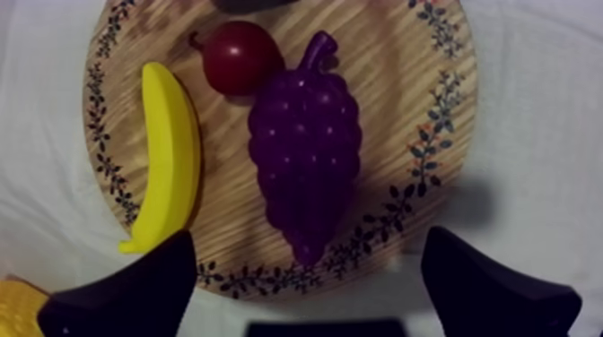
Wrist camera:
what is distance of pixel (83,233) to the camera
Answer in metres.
0.309 metres
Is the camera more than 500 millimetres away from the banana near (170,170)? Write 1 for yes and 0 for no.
0
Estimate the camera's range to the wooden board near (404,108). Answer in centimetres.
21.3 centimetres
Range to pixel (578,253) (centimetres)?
19.5 centimetres
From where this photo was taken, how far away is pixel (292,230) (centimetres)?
20.1 centimetres
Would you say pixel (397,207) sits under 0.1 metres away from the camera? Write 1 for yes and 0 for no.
0
